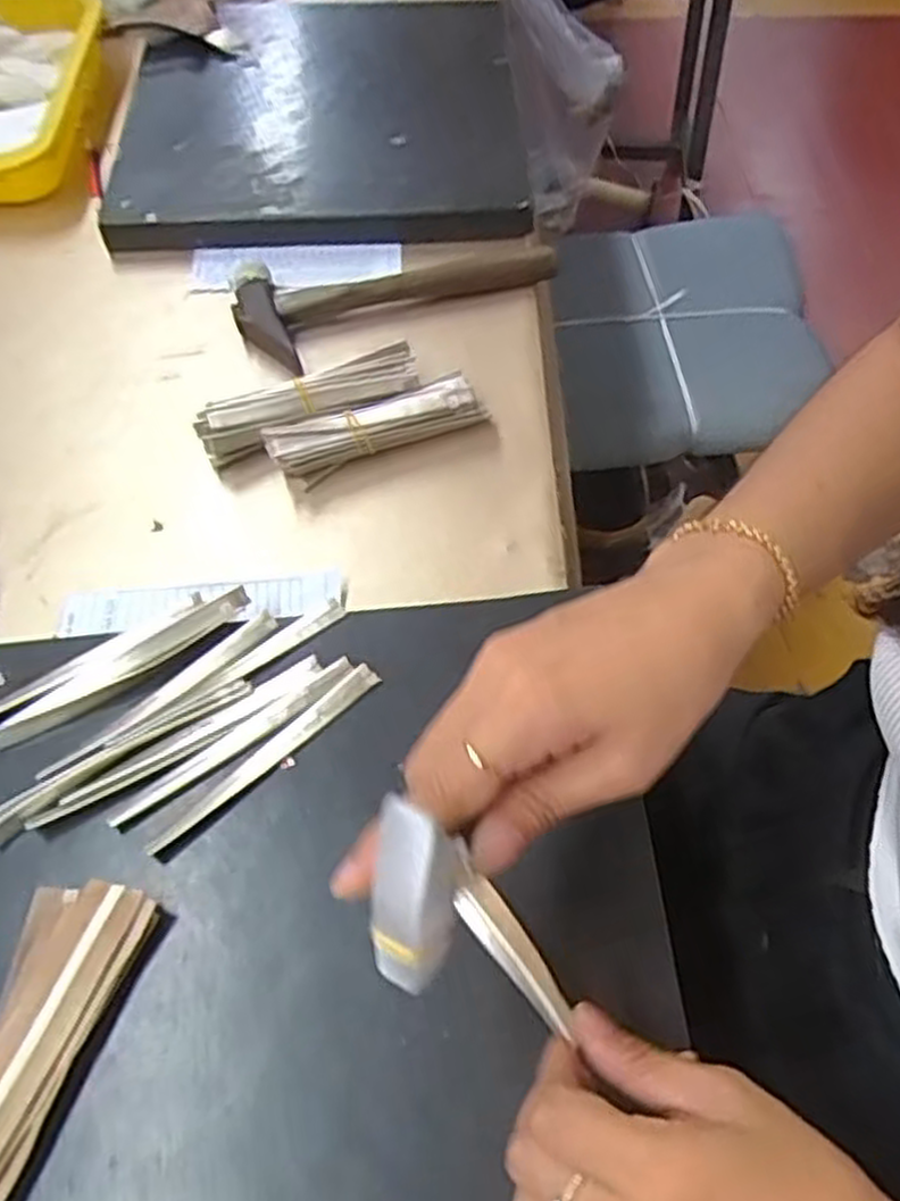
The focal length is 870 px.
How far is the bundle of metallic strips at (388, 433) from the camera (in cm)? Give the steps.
Edges: (274, 462), (482, 401)
Physical span parallel to the image plane ~ 12.8 cm
Apparent span = sqrt((482 - 274)**2 + (462 - 401)**2) = 217 px
Depth = focal length * physical span / apparent span = 870 * 12.8 / 217 = 51.3 cm
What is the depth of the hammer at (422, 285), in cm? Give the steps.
Edges: (231, 307), (555, 274)
Physical span parallel to the image plane ~ 21.9 cm
Apparent span = sqrt((555 - 231)**2 + (307 - 274)**2) = 326 px
Depth = focal length * physical span / apparent span = 870 * 21.9 / 326 = 58.4 cm
